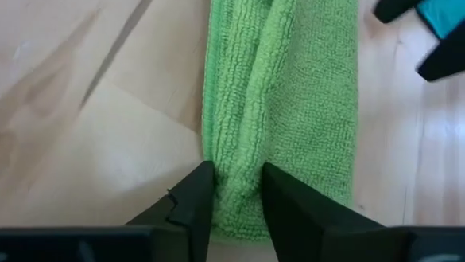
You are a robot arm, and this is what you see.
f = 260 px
The green cloth at x=280, y=119, left of the hand or right of it? Right.
Figure out the three-component gripper-frame offset to the towel at x=441, y=9. Roughly is fine. Right 19 cm, up 8 cm, forward 14 cm.
How far ahead, along the approach direction, is the green cloth at x=280, y=119 from the gripper fingers? Roughly is fine. 1 cm.
Gripper-frame vertical error to the green cloth at x=280, y=119? Roughly is fine. Up 2 cm.
